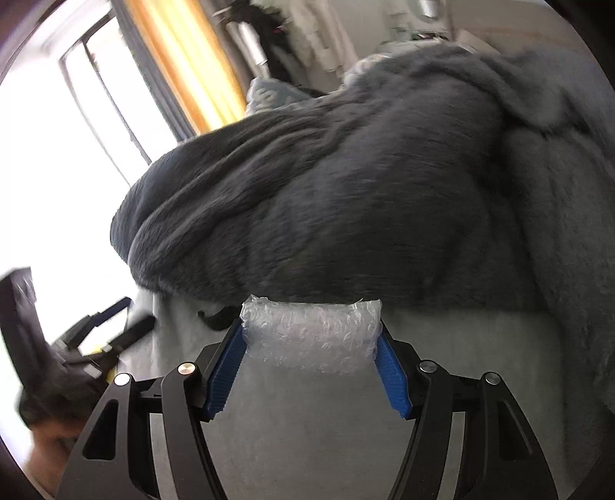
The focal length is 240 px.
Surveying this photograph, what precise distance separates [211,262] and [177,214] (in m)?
0.06

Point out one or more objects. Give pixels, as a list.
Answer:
- dark grey fleece blanket (365,185)

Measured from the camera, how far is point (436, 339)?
5.73 inches

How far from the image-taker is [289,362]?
4.32 inches

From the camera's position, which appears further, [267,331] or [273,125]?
[273,125]

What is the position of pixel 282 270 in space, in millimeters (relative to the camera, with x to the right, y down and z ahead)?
(-16, 7, 147)

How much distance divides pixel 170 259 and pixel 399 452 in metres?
0.23

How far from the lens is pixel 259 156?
18.8 centimetres

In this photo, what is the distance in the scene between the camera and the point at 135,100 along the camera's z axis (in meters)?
1.34

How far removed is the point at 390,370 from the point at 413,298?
0.07 meters

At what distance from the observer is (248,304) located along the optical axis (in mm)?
116

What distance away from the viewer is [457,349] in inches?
5.22

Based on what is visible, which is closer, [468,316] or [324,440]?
[324,440]

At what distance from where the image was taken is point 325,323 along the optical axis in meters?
0.10

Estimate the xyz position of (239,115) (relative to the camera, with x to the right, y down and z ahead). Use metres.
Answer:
(-0.540, -1.129, 1.551)

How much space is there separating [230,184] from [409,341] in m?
0.19

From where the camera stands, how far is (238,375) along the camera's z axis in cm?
17.4

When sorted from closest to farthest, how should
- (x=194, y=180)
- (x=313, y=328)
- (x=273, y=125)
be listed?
(x=313, y=328) → (x=194, y=180) → (x=273, y=125)
